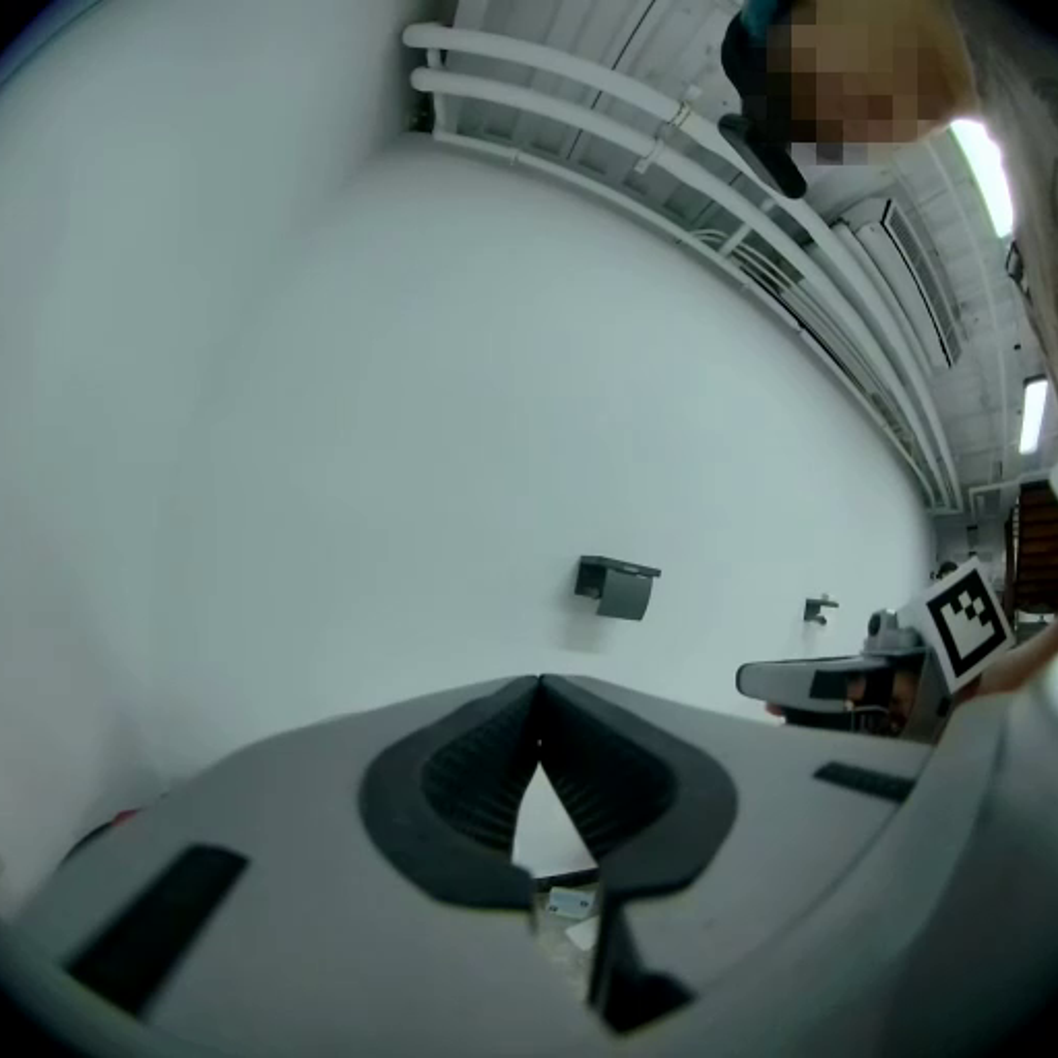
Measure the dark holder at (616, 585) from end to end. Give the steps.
Physical span ~ 18.0 cm
Opposite edges: (575, 580), (650, 597)
Span in pixels = sqrt((650 - 575)**2 + (597 - 580)**2) = 77 px
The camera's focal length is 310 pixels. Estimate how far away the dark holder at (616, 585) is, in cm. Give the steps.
Distance = focal length * physical span / span in pixels = 310 * 18.0 / 77 = 72.5 cm
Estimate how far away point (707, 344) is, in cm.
98.1
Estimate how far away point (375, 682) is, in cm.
59.0
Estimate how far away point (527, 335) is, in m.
0.76
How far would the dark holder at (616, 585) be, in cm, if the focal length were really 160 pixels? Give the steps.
Distance = focal length * physical span / span in pixels = 160 * 18.0 / 77 = 37.4 cm
